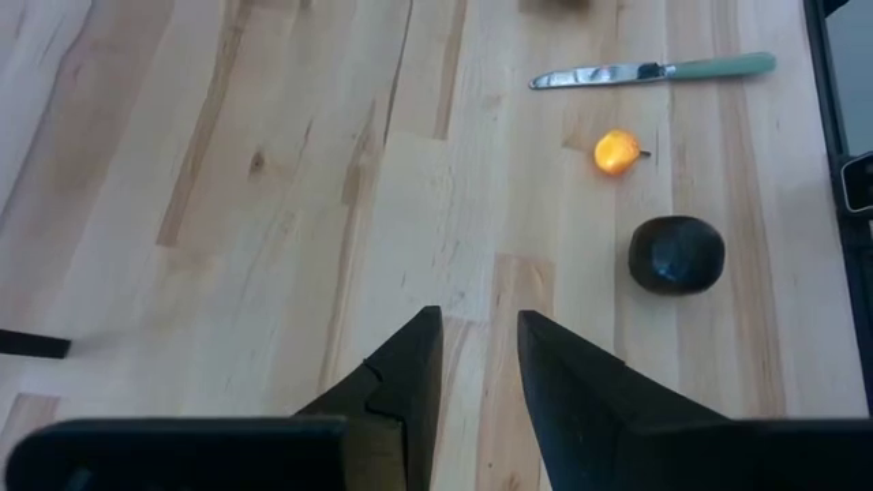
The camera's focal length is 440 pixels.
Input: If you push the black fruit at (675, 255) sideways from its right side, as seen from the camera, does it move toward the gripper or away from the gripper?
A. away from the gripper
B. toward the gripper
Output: B. toward the gripper
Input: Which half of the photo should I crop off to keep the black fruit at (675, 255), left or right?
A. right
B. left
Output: B. left
